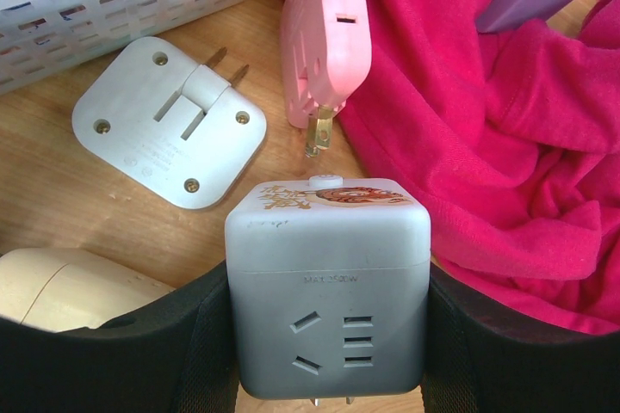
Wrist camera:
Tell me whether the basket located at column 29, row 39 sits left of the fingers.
Yep
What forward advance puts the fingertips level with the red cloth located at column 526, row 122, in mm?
I'd say 71 mm.
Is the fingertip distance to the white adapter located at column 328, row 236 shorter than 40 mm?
Nope
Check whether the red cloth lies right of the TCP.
Yep
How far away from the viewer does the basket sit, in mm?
The depth is 107 mm.
